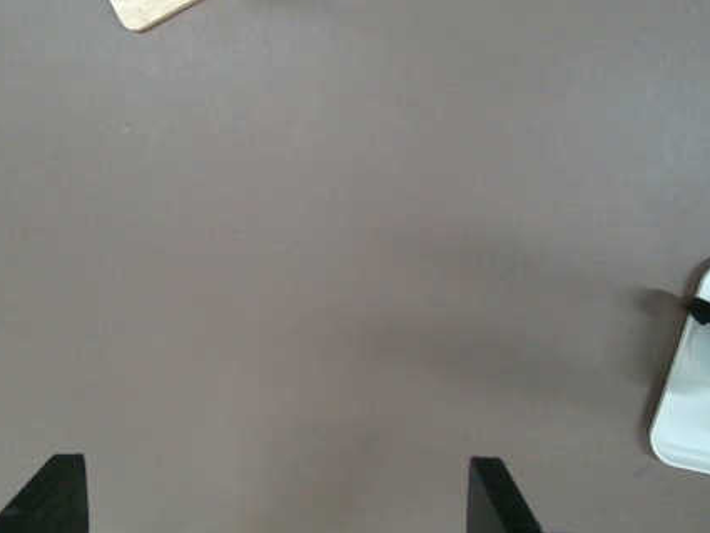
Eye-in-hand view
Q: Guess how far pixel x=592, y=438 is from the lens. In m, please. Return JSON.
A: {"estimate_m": 0.681}
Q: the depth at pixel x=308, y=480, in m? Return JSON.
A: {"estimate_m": 0.685}
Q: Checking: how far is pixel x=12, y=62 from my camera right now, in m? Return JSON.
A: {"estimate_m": 0.592}
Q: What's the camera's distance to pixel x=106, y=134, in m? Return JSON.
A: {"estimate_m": 0.608}
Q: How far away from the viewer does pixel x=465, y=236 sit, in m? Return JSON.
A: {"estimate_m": 0.636}
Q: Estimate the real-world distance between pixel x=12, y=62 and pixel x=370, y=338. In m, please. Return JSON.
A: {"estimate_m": 0.438}
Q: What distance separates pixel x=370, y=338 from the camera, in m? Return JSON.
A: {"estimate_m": 0.655}
